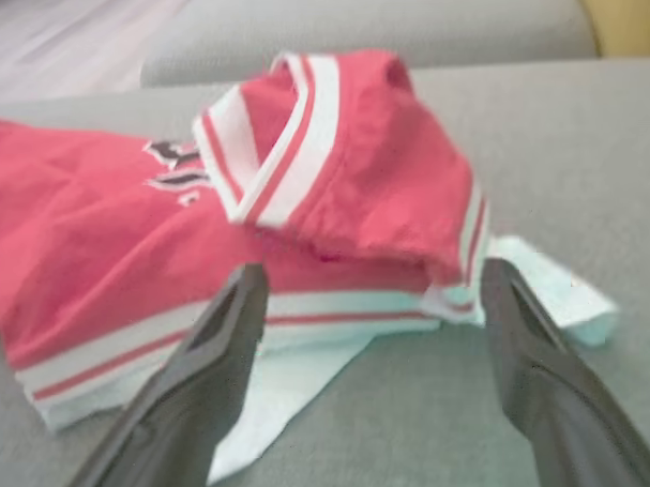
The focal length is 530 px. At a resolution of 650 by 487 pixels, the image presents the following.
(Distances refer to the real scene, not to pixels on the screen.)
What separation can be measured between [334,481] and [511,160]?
194mm

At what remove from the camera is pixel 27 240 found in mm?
244

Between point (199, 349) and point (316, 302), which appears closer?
point (199, 349)

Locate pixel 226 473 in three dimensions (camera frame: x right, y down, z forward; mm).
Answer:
(-34, 81, 188)

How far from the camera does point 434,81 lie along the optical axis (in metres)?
0.390

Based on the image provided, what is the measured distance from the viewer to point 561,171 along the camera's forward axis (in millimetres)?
273

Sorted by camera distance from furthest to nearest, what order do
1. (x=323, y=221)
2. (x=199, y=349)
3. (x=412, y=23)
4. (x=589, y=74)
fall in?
(x=412, y=23) → (x=589, y=74) → (x=323, y=221) → (x=199, y=349)

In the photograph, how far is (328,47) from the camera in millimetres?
601

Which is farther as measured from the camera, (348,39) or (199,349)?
(348,39)

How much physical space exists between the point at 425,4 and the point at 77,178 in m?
0.473

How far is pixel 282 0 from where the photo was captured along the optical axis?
0.666 meters

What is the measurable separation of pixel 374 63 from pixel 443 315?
9.8 cm

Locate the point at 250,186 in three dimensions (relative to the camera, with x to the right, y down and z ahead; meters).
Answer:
(-0.025, -0.019, 0.176)

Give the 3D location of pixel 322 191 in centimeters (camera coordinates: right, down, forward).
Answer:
(-0.1, -1.7, 17.5)

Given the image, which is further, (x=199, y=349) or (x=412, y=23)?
(x=412, y=23)

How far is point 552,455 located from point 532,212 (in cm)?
19.9

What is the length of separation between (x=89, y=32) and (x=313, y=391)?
2099 millimetres

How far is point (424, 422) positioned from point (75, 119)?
389 mm

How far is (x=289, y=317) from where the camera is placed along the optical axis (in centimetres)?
20.4

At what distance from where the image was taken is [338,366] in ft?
0.691

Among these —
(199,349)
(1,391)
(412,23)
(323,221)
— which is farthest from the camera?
(412,23)

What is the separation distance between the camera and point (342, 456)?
18.7 centimetres

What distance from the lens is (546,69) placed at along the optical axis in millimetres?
383
